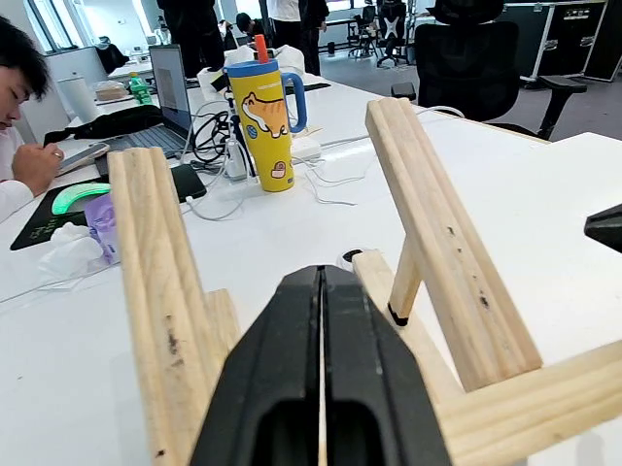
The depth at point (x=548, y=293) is 31.6 cm.
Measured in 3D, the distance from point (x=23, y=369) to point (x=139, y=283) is 31.6 cm.
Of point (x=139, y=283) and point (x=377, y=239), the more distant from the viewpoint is point (x=377, y=239).
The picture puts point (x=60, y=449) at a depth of 24.5 cm.
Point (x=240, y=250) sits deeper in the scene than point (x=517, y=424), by 34.3 cm.
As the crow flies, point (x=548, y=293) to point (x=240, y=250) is 38.7 cm.
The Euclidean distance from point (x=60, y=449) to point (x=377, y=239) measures 40.0 cm.
